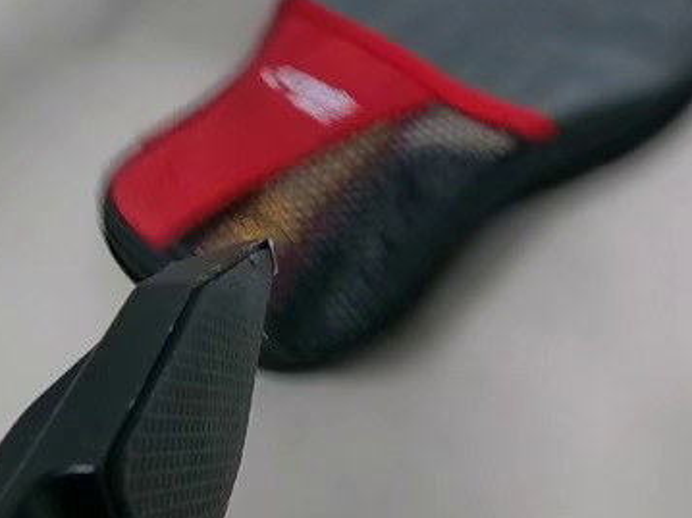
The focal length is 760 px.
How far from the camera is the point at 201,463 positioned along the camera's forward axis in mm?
80

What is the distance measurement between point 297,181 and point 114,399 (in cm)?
18.8

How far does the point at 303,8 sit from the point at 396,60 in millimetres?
48

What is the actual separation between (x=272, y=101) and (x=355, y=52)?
3.5cm

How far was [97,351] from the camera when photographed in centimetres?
7.5

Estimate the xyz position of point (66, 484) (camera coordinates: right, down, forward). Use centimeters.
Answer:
(-2.2, 1.7, 6.4)

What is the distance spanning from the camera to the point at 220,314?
87 millimetres

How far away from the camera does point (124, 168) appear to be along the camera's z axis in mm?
273

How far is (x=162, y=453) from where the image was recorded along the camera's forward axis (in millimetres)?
72

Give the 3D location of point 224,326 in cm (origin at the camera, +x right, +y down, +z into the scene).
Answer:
(-1.3, 0.7, 8.8)

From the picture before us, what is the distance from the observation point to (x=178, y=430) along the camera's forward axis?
75 mm

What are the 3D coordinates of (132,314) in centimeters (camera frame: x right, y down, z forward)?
(-2.1, 0.5, 8.0)

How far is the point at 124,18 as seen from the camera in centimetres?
32.9

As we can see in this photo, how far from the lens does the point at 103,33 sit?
32.8 centimetres

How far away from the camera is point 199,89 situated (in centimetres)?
30.6

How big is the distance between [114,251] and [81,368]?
20.0cm
